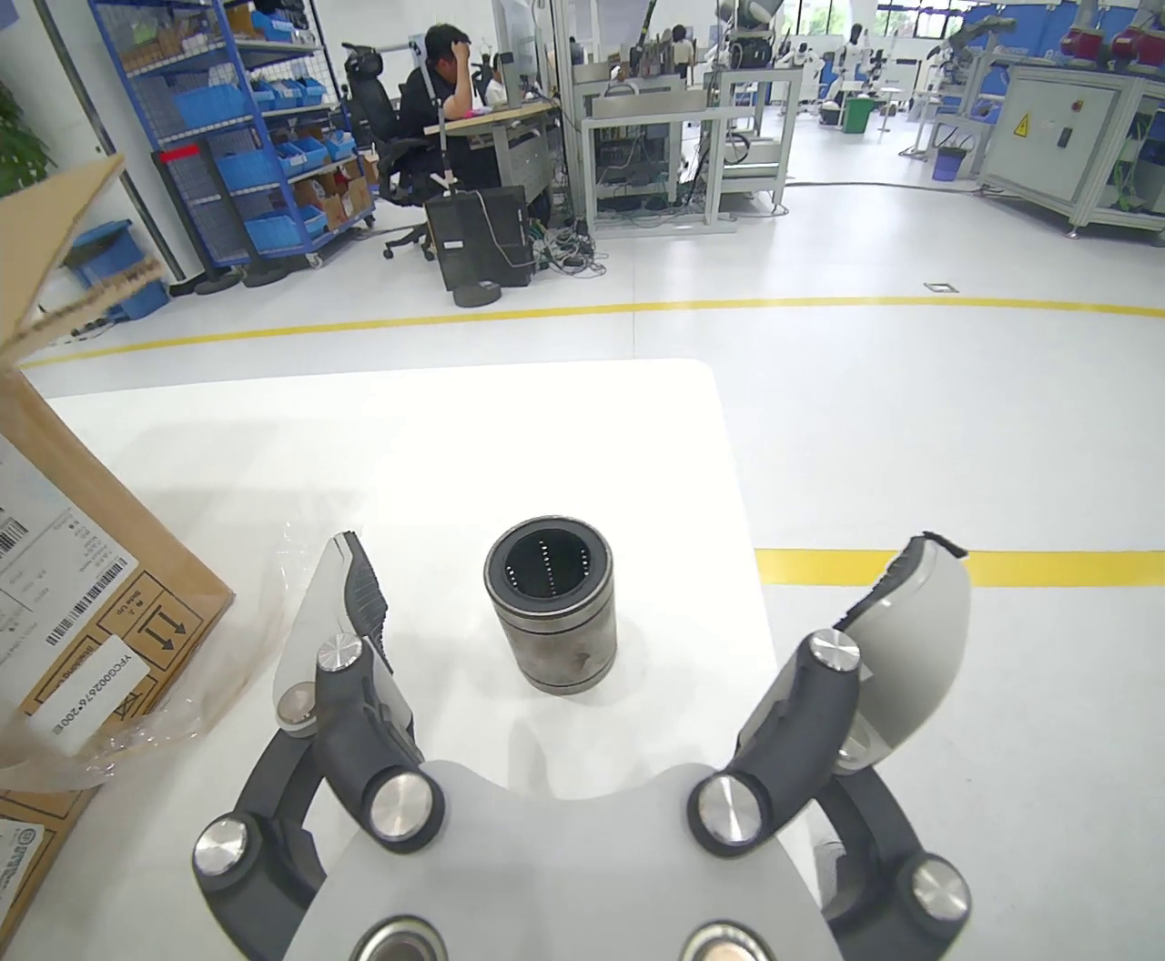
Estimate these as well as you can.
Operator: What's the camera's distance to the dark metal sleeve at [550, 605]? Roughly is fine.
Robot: around 165 mm
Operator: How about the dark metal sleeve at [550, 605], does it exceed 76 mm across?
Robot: no
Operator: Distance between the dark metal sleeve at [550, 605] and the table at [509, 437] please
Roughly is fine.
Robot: around 213 mm
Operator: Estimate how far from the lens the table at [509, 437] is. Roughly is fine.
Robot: around 359 mm
